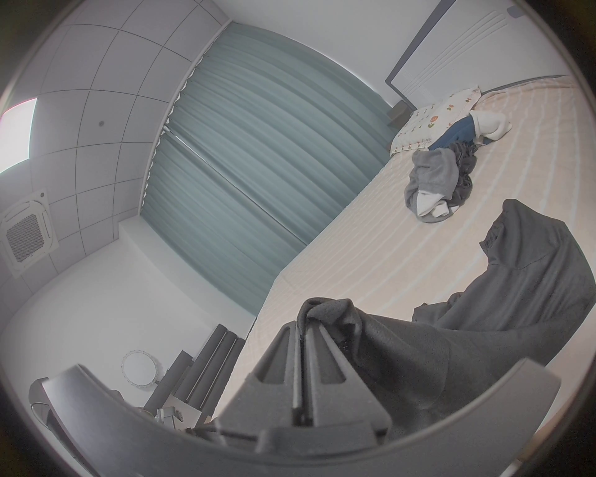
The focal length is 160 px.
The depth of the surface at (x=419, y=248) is 14 in.
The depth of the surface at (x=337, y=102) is 49 in.
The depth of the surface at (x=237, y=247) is 81 in.
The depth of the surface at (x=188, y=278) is 88 in.
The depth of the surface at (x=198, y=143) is 63 in.
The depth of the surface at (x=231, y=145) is 61 in.
